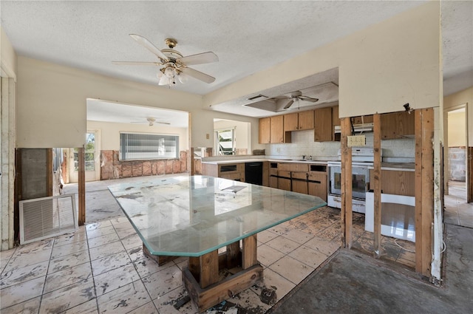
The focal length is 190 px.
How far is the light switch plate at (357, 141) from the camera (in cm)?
205.0
